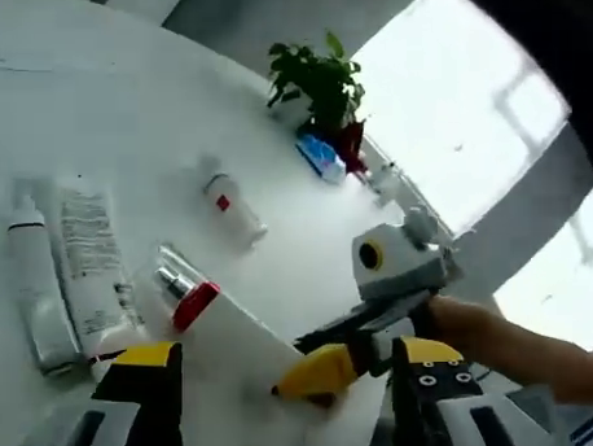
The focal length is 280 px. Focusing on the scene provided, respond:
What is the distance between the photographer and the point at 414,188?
2174mm

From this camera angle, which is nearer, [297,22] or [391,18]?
[391,18]

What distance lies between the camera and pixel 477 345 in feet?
0.718

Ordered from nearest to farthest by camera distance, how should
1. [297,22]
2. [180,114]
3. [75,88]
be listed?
[75,88] → [180,114] → [297,22]

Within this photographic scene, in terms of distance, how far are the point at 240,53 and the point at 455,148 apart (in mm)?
2231

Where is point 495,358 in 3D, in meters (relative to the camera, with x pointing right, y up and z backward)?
(0.214, -0.146, -0.210)

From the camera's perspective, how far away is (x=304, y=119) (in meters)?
0.852

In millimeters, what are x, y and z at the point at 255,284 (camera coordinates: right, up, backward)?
(-40, -61, -266)

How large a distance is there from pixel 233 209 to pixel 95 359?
20.7cm

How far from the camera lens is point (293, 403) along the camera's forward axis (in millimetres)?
145

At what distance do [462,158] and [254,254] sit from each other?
7.557 feet

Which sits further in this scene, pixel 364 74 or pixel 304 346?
pixel 364 74

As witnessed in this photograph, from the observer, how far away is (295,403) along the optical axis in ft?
0.479

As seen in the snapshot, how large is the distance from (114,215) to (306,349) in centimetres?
19.0

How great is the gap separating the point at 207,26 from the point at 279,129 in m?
2.625

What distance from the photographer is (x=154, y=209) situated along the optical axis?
0.229 metres

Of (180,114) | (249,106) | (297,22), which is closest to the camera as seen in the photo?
(180,114)

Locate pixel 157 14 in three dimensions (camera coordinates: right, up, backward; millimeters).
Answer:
(-1341, 2020, -1837)

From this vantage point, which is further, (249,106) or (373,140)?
(373,140)

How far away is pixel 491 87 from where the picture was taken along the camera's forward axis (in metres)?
1.738

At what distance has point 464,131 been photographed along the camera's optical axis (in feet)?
6.330

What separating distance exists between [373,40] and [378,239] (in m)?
2.495

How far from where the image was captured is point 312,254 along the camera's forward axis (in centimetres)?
39.9
